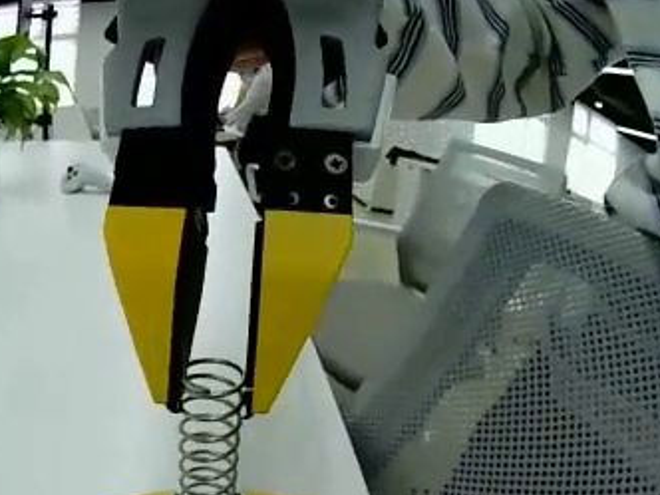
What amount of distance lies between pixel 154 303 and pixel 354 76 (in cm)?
7.8

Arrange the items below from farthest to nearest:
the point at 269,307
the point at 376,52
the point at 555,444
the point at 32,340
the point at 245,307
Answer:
the point at 245,307, the point at 32,340, the point at 555,444, the point at 376,52, the point at 269,307

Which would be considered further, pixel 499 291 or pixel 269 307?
pixel 499 291

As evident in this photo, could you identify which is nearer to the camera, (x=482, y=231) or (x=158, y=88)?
(x=158, y=88)

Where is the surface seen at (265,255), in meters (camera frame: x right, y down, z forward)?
(-0.014, 0.002, 0.091)

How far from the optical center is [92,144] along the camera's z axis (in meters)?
1.508

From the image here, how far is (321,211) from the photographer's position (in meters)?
0.096

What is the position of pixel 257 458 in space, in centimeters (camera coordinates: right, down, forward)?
(-3.3, 10.7, 19.3)

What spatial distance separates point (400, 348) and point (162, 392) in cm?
17.7

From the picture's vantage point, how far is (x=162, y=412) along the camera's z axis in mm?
206

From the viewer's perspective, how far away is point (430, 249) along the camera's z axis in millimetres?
1212

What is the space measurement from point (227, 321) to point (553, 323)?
24.1cm

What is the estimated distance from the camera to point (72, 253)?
15.52 inches

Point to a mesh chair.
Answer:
(583, 462)

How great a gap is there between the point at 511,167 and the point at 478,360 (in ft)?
3.531

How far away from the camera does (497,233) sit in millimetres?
222

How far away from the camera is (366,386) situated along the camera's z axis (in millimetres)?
250

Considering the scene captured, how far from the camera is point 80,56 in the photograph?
432.4 cm

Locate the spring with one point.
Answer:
[207,446]
